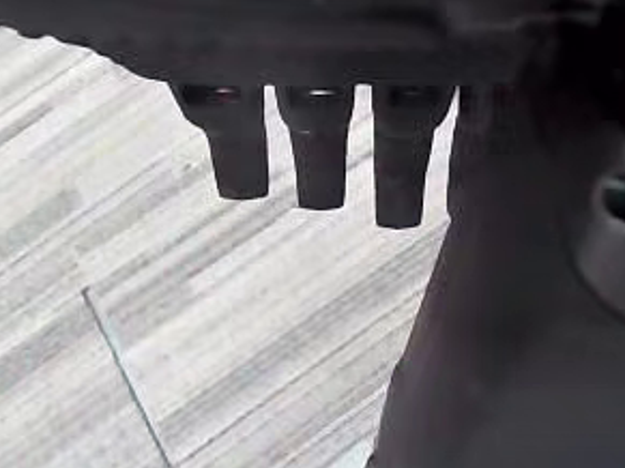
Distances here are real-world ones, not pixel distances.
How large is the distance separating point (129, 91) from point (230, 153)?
2.129ft

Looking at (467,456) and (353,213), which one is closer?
(467,456)

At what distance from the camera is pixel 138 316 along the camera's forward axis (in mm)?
633

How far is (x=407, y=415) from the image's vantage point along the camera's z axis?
0.111 metres

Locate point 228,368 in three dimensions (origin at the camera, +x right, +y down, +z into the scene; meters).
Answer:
(-0.071, 0.118, 0.588)

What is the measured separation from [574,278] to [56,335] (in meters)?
0.641

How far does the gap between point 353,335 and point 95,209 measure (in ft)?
1.022

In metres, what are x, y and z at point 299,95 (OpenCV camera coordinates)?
(-0.002, -0.024, 0.110)

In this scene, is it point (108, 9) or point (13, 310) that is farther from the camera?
point (13, 310)

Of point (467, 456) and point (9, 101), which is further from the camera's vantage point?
point (9, 101)

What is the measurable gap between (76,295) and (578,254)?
25.39 inches

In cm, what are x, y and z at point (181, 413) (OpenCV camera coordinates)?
(-11.1, 15.6, 58.5)

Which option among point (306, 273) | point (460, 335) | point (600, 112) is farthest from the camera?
point (306, 273)

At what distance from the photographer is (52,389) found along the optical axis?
62.9cm

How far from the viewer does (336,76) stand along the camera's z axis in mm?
83

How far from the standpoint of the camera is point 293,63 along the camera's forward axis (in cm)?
8.0

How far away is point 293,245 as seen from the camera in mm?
616

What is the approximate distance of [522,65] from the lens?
0.236 ft

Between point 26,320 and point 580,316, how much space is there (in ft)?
2.193

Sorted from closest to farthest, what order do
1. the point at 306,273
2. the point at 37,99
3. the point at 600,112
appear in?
the point at 600,112 → the point at 306,273 → the point at 37,99

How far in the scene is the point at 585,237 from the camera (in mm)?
73

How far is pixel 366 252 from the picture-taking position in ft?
1.943
